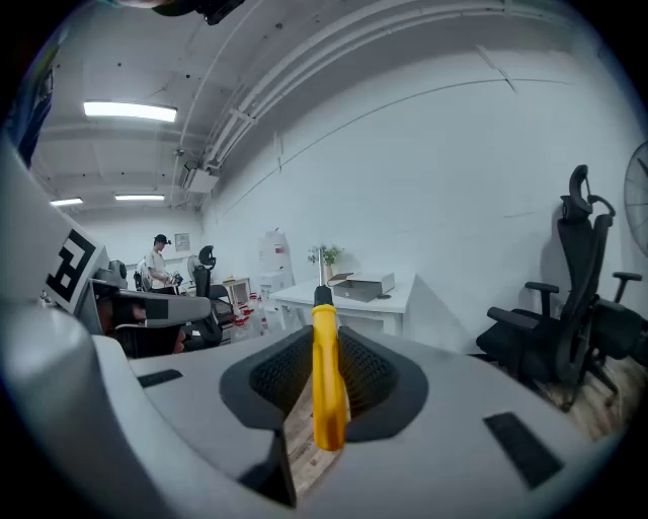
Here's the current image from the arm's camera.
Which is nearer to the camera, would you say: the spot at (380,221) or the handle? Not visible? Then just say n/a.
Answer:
The handle.
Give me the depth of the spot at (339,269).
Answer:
1.42m.
